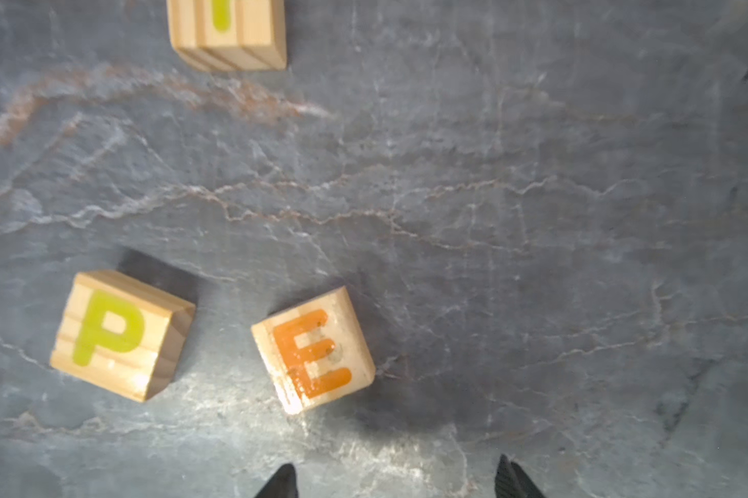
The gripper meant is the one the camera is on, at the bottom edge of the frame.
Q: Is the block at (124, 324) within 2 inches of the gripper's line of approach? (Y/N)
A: N
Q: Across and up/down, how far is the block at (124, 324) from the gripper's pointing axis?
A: left: 3.2 inches, then up: 1.3 inches
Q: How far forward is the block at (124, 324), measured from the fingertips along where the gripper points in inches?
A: 1 inch
